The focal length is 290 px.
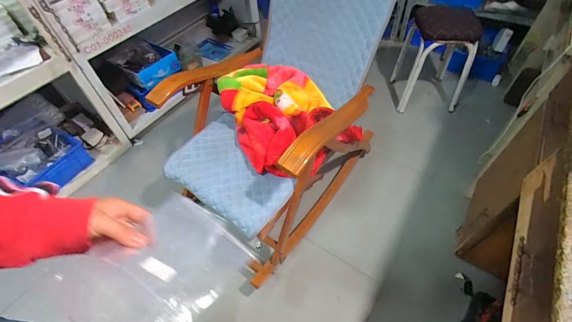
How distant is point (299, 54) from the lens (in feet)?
3.98

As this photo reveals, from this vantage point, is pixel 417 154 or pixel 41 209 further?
pixel 417 154

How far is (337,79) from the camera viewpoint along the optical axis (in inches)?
45.10

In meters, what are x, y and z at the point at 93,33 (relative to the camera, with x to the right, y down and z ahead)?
(-0.765, -0.508, 1.173)

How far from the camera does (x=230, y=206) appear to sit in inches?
37.82

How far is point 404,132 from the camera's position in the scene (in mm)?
1614

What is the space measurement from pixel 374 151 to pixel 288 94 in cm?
79.0

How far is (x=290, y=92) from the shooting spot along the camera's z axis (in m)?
1.11

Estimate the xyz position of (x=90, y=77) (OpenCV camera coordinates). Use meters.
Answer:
(-0.832, -0.353, 1.252)

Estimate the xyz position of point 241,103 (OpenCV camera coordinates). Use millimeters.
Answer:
(-158, -204, 1051)

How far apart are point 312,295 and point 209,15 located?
181.0 centimetres

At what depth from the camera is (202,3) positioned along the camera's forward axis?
186.5cm

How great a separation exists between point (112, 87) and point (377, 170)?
1485 mm

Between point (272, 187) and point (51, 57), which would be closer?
point (272, 187)

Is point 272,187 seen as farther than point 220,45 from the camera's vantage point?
No

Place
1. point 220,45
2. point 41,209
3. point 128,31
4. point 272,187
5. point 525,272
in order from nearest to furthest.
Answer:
1. point 41,209
2. point 525,272
3. point 272,187
4. point 128,31
5. point 220,45

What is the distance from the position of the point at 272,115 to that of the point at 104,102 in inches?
33.27

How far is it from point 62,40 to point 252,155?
83.2 centimetres

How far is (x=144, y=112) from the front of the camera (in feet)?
5.17

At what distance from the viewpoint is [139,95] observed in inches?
60.91

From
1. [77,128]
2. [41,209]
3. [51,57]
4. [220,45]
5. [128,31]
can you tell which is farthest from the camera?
[220,45]

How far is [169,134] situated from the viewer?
165.5 centimetres

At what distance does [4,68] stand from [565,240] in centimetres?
162.9
